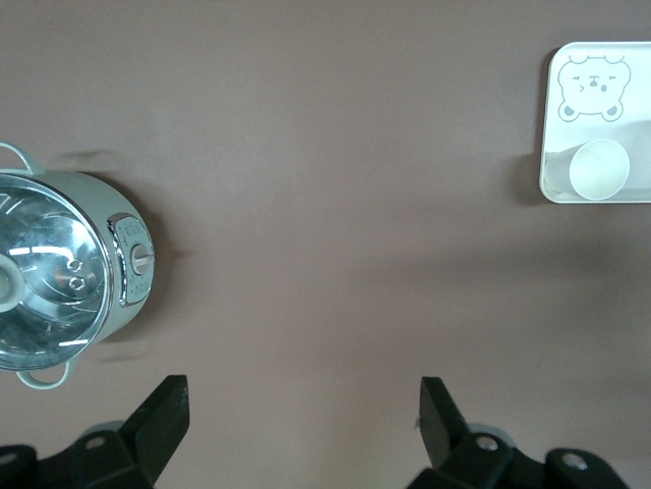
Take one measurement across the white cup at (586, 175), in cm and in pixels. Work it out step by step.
Real size: about 7.1 cm
Edges: (586, 143), (586, 199)
Size in the image = 199 - 143 = 56 px
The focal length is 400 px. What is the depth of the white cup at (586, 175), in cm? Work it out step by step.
Depth = focal length * real size / size in the image = 400 * 7.1 / 56 = 50.7 cm
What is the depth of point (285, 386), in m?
0.636
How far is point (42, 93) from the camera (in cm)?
55.9
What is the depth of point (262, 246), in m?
0.598
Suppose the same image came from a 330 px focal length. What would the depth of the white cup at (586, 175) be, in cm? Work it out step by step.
Depth = focal length * real size / size in the image = 330 * 7.1 / 56 = 41.8 cm
